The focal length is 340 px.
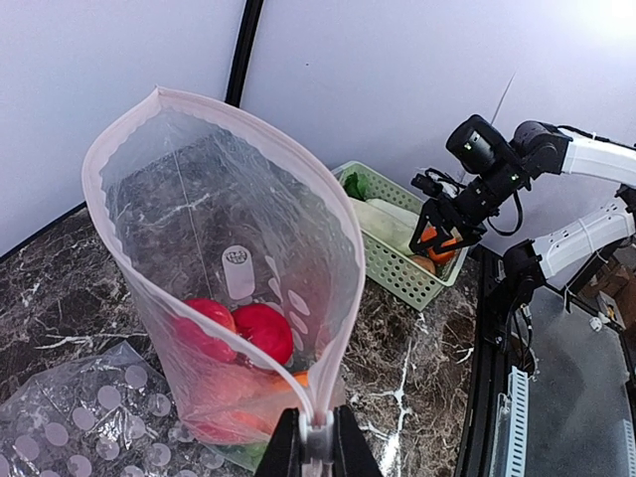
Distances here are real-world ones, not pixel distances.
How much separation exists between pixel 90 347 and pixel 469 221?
0.549 metres

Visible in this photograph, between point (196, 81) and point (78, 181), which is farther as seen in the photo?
point (196, 81)

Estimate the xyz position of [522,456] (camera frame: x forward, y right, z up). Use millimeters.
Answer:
(368, 318, -324)

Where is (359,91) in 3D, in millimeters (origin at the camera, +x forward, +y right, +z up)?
(712, 112, 332)

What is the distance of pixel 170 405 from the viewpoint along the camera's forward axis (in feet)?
1.070

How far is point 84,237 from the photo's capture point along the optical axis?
46.4 centimetres

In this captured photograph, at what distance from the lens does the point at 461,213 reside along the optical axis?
475mm

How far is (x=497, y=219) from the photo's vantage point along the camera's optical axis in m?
0.732

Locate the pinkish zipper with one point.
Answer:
(120,139)

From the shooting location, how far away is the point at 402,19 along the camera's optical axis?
58.8 cm

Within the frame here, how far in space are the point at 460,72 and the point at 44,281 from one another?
82.9cm

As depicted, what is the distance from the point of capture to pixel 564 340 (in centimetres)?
58.7

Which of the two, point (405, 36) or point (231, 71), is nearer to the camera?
point (405, 36)

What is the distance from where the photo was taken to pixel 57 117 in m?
0.402

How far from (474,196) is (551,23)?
43.4 cm

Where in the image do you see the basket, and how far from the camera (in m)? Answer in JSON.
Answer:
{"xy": [393, 269], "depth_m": 0.537}

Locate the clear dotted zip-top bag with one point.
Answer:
(230, 199)

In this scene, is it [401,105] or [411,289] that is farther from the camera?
[401,105]

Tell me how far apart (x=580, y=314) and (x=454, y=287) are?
440mm

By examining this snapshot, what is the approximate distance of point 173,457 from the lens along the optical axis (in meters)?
0.285
